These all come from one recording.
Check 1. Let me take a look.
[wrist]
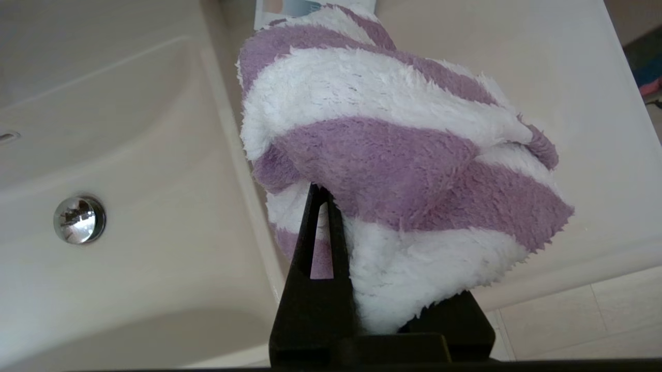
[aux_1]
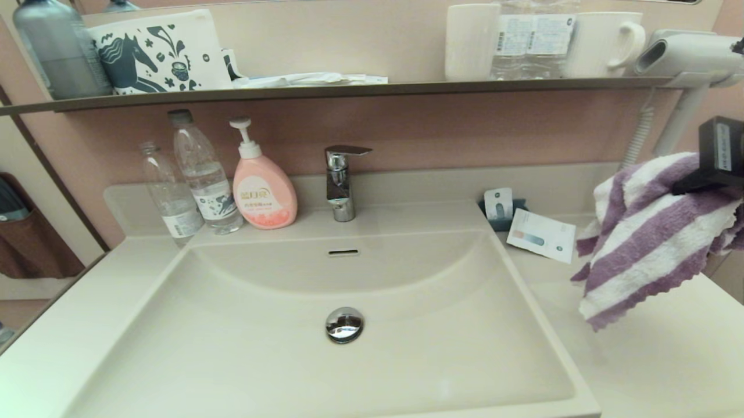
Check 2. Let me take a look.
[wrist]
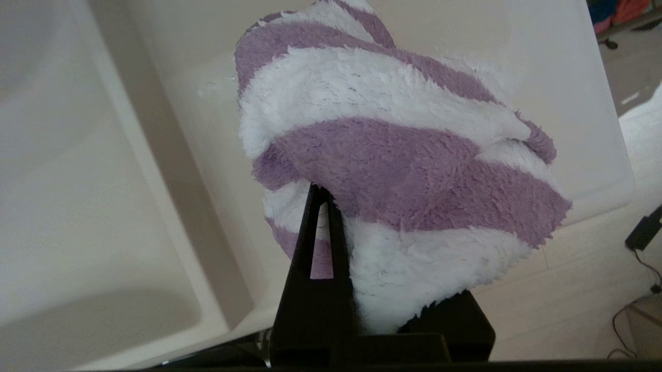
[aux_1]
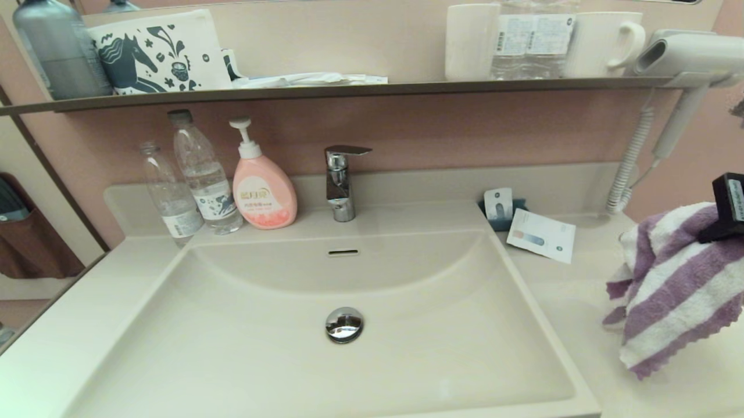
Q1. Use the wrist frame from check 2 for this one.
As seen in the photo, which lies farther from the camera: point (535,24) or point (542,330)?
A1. Point (542,330).

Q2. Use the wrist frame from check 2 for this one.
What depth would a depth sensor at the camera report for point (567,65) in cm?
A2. 28.0 cm.

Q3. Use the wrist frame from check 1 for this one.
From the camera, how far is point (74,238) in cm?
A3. 45.2 cm.

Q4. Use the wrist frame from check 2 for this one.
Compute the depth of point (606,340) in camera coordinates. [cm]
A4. 112.3 cm.

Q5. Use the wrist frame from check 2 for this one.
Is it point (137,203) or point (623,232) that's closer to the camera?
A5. Point (137,203).

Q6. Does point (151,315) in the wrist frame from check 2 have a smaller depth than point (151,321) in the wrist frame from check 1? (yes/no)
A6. Yes.

